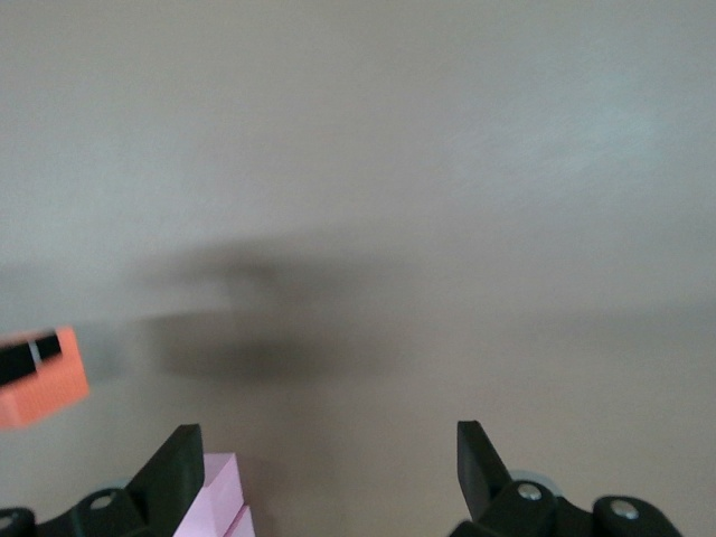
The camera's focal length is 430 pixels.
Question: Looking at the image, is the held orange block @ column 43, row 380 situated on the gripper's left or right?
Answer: Left.

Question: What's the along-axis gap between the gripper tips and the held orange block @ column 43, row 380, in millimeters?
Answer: Around 204 mm.

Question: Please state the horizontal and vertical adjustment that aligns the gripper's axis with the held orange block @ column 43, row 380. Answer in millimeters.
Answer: Left: 262 mm and down: 60 mm.

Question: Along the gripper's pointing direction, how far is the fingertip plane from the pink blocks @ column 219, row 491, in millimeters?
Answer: Around 241 mm.

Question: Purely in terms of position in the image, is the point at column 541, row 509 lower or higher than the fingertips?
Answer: Lower.

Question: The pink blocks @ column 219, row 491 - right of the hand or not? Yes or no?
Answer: No.

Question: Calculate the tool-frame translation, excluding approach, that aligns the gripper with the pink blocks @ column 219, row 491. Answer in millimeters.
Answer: Left: 126 mm and down: 188 mm.

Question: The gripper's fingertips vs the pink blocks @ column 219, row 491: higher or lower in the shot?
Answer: Higher.

